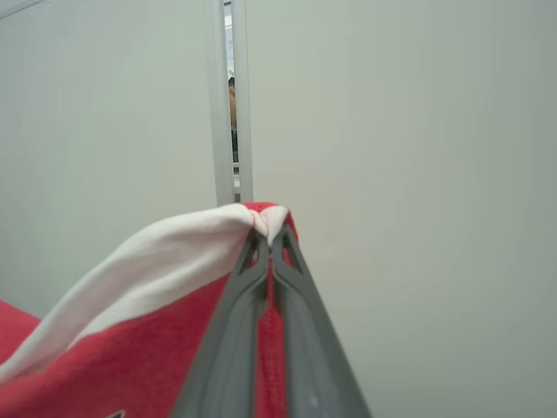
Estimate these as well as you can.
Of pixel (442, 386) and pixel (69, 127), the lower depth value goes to pixel (442, 386).
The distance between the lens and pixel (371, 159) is 52.4 centimeters.
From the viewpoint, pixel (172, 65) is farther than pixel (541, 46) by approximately 13.5 centimeters.
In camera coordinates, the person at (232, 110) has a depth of 54.8 centimeters.
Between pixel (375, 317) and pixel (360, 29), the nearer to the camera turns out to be pixel (360, 29).
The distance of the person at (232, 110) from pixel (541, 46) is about 48.9 centimeters.
